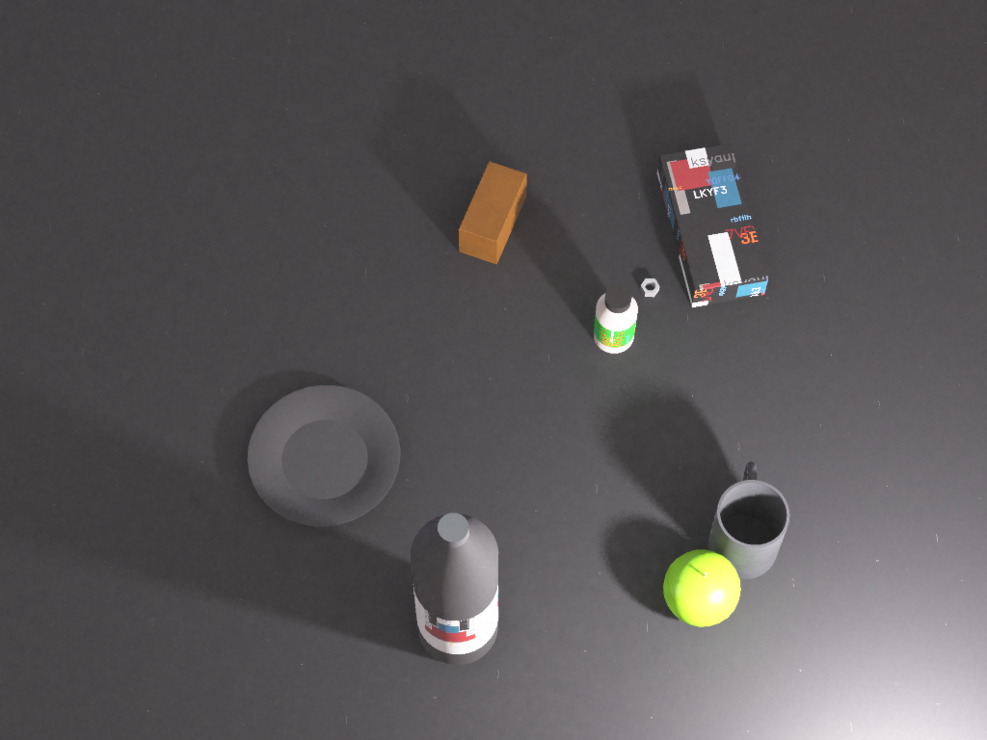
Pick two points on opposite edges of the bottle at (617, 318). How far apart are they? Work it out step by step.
Physical size ≈ 4.5 cm
Edge pixels: (596, 316), (635, 321)
Size in pixels = √((635 − 596)² + (321 − 316)²) = 39 px
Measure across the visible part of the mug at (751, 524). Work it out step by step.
Physical size ≈ 9.2 cm
Edge pixels: (725, 557), (778, 491)
Size in pixels = √((778 − 725)² + (557 − 491)²) = 85 px
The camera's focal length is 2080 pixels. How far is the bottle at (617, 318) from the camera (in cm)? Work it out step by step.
Depth = focal length × physical size / size in pixels = 2080 × 4.5 / 39 = 240.0 cm
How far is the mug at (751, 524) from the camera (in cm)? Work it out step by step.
Depth = focal length × physical size / size in pixels = 2080 × 9.2 / 85 = 225.1 cm
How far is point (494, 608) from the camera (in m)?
2.169
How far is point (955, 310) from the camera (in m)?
2.443
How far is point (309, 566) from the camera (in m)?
2.310
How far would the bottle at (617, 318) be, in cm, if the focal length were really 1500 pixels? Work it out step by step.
Depth = focal length × physical size / size in pixels = 1500 × 4.5 / 39 = 173.1 cm
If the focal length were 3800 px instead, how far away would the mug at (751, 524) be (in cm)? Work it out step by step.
Depth = focal length × physical size / size in pixels = 3800 × 9.2 / 85 = 411.3 cm
